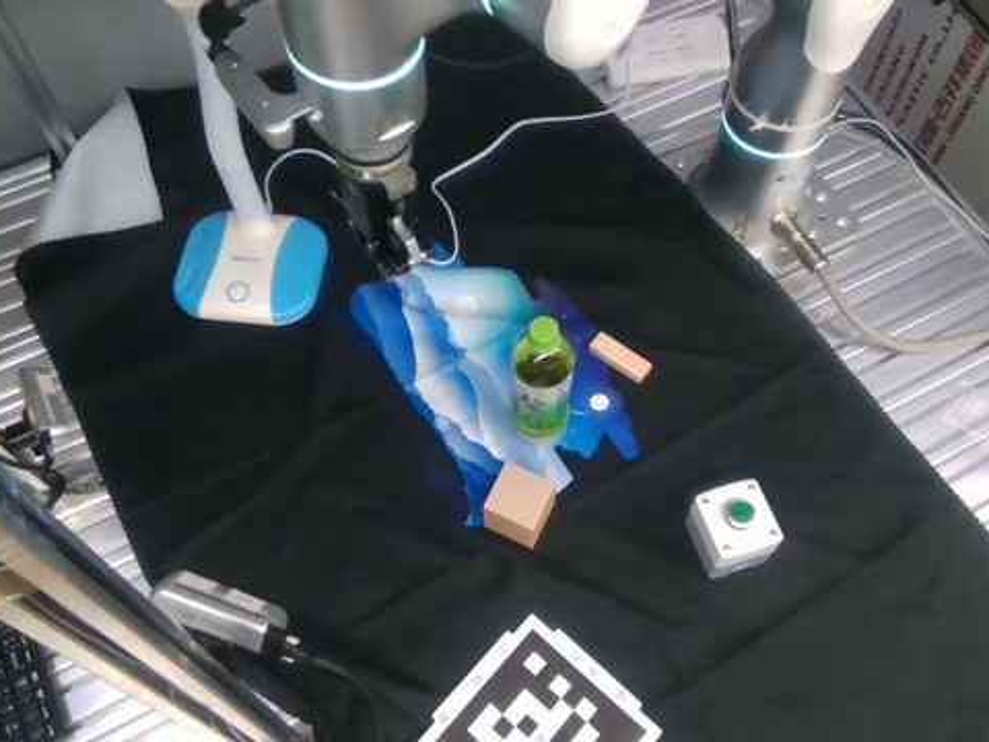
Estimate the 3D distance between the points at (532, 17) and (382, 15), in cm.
10.0
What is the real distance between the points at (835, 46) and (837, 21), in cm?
4.1
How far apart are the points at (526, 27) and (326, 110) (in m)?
0.165
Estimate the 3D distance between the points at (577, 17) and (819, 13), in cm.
38.2
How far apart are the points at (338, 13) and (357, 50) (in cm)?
3.5
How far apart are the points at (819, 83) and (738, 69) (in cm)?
9.6
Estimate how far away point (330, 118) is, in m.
0.713
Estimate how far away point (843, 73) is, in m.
0.999
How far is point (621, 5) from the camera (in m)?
0.635
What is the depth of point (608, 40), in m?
0.656
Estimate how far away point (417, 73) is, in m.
0.718
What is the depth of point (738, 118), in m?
1.077
